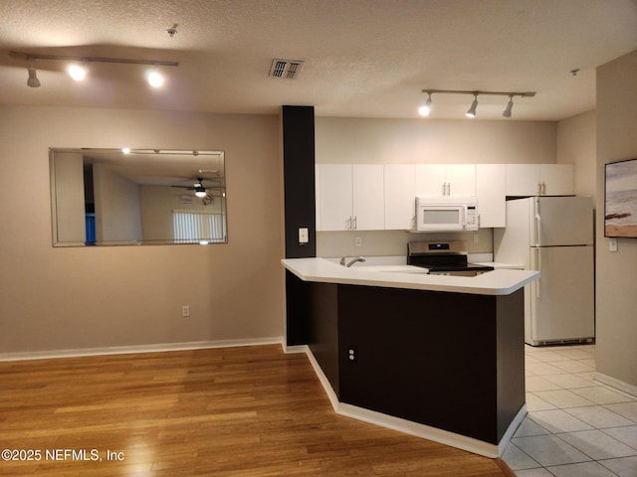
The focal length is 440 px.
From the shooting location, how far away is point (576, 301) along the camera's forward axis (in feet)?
15.0

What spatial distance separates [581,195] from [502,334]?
130 inches

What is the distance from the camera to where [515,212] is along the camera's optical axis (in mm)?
4855

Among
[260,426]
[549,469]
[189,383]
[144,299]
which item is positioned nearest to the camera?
[549,469]

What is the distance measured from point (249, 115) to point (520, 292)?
3.27 meters

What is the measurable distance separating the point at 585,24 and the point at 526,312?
2.89 metres

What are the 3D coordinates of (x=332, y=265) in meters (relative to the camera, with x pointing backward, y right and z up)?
(-3.56, 0.12, -0.22)

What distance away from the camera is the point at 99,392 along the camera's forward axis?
11.5ft

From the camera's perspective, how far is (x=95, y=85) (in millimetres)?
3670

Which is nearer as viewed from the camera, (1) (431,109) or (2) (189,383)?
(2) (189,383)

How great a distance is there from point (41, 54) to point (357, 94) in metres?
2.50

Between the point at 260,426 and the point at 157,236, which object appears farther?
the point at 157,236

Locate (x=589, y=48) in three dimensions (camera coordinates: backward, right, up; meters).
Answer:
(-3.05, 1.90, 1.33)

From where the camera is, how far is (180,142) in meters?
4.61

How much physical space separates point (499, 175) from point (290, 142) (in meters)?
2.41

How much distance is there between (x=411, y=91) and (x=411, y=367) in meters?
2.52

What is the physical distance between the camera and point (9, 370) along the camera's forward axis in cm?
407

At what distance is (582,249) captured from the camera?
15.0 feet

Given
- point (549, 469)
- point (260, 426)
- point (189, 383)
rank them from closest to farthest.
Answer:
point (549, 469), point (260, 426), point (189, 383)

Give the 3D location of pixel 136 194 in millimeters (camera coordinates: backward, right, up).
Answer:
(-4543, -1891, 461)

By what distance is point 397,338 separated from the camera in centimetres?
270

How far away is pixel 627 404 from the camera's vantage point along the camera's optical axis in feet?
10.3
